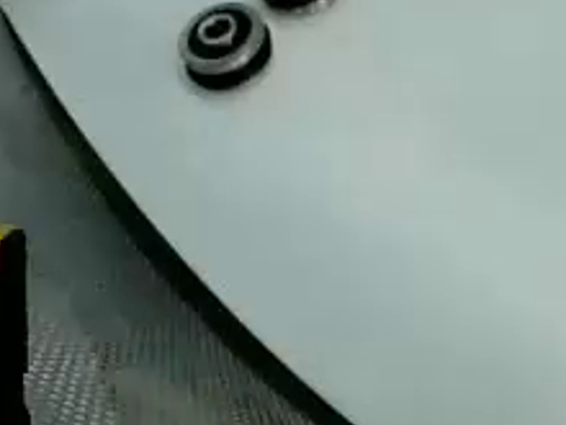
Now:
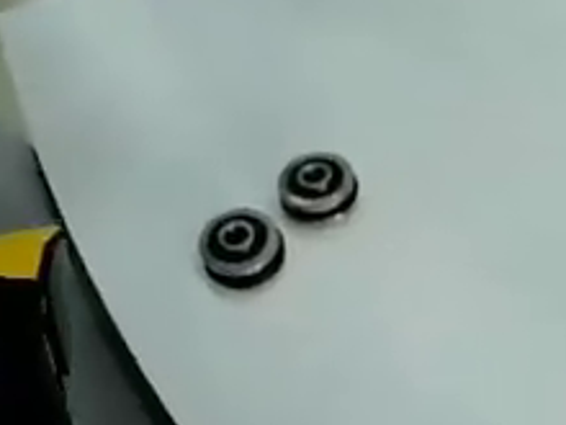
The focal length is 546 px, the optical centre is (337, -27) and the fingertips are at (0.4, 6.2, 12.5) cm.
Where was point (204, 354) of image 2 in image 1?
[193, 167]
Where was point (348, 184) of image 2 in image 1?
out of view
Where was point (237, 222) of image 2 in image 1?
[218, 16]
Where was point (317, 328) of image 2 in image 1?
[311, 126]
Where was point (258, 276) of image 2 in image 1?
[244, 71]
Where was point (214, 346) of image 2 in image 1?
[203, 156]
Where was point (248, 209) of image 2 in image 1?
[228, 3]
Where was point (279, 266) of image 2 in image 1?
[265, 59]
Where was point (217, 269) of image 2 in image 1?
[198, 68]
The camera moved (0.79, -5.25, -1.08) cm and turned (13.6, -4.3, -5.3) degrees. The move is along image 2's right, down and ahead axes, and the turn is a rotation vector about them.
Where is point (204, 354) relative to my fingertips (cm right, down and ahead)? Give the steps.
In image 1: (193, 167)
Lens distortion: too large to triangulate
Depth ≈ 20.1 cm
Right of the camera ≈ -6.1 cm
Down from the camera ≈ 17.5 cm
Offset = (right, down, depth) − fingertips = (-6.1, 17.5, 20.1) − (0.4, 6.2, 12.5) = (-6.5, 11.3, 7.6) cm
Between the fingers? no
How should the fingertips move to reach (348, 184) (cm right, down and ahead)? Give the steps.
In image 1: out of view, so can't triangulate
Depth ≈ 27.0 cm
Right of the camera ≈ 0.6 cm
Down from the camera ≈ 11.0 cm
Offset = (right, down, depth) − fingertips = (0.6, 11.0, 27.0) − (0.4, 6.2, 12.5) = (0.2, 4.8, 14.5) cm
Between the fingers? no
